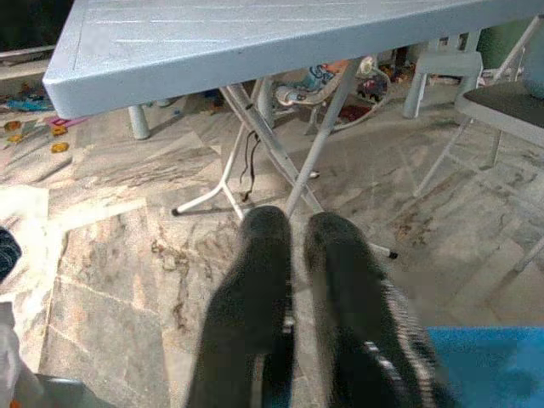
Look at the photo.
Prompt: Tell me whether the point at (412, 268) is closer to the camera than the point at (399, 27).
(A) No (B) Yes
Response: (A)

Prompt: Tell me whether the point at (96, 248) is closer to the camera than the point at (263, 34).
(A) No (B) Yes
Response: (A)

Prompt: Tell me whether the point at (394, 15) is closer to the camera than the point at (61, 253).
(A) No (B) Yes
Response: (B)

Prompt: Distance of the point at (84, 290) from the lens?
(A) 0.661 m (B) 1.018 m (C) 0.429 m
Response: (B)

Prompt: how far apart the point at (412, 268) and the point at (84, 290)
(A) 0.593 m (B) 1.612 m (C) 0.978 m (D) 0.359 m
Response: (C)

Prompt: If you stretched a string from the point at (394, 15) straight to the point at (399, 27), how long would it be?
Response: 0.016 m

